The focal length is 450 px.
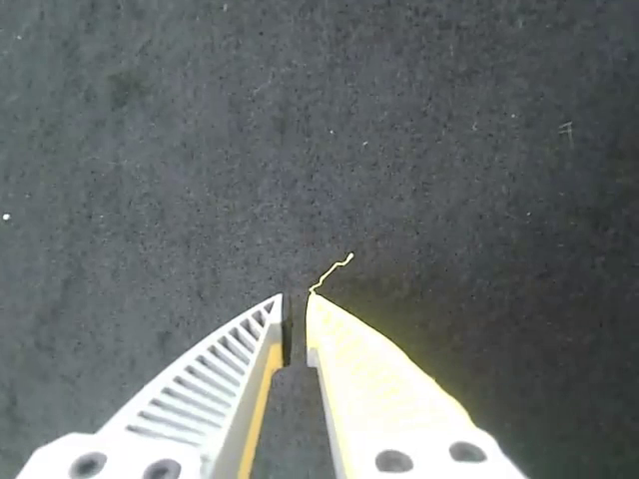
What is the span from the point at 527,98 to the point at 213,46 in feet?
0.315

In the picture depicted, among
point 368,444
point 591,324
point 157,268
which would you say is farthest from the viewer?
point 157,268

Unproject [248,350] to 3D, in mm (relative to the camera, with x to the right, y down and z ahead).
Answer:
(-14, 26, 102)

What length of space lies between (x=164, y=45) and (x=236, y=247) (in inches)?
2.81

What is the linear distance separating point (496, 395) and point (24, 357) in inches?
5.90

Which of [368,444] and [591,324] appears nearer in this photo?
[368,444]

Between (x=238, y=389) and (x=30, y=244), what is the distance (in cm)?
10.8

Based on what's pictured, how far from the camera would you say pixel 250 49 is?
0.144 metres

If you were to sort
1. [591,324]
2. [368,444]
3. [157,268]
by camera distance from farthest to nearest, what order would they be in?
[157,268] > [591,324] > [368,444]

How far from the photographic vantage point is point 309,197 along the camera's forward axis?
13.7 centimetres

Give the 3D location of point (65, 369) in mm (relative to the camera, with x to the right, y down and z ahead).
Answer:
(-80, 45, 150)

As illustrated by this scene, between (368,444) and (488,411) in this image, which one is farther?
(488,411)

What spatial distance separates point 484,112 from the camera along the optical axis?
0.128m

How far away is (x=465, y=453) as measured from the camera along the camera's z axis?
76mm

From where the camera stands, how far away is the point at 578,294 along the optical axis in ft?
0.397

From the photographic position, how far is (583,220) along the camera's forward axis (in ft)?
0.399

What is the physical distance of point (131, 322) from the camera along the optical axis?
0.146m

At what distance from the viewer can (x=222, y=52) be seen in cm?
14.6

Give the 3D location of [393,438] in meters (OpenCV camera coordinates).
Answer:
(0.014, 0.035, 0.077)

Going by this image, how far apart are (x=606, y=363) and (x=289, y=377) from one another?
0.281 feet

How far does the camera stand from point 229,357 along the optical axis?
9.8cm

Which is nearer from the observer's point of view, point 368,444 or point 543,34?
point 368,444
